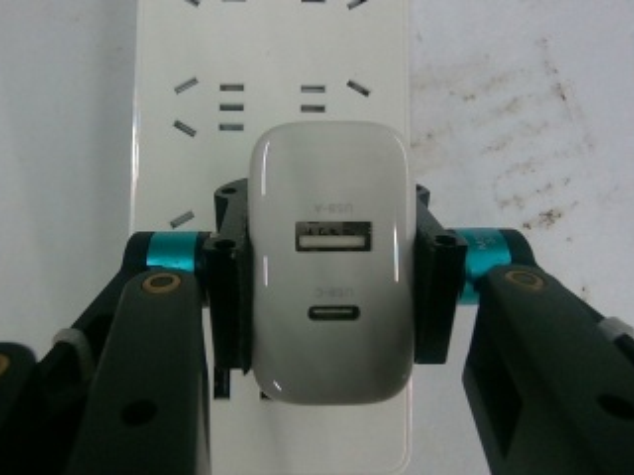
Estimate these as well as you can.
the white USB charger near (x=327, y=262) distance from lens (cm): 9.0
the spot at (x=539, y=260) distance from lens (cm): 16.9
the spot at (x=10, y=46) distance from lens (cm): 15.4
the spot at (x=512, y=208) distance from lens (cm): 16.9
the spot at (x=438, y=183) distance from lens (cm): 16.7
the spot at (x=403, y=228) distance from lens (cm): 9.2
